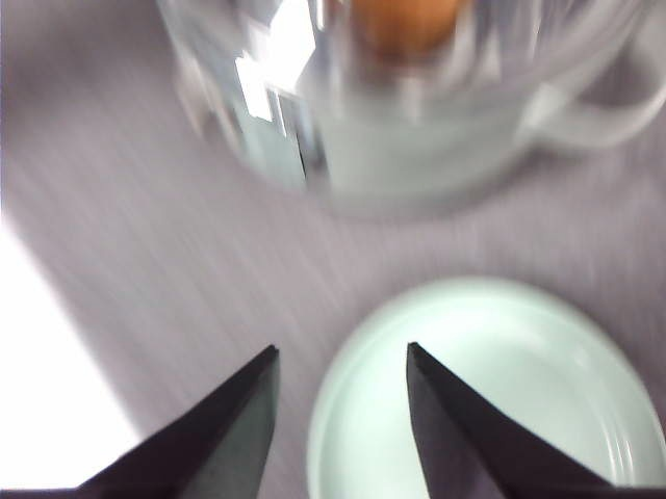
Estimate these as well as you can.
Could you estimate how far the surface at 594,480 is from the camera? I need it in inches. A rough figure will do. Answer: roughly 3in
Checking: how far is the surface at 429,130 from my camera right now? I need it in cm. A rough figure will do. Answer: roughly 21cm
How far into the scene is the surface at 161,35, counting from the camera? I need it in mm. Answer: roughly 361mm
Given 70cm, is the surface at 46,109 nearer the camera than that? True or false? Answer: true
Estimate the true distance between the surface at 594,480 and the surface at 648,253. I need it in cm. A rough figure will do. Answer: roughly 30cm
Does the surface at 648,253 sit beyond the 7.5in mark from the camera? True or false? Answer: true
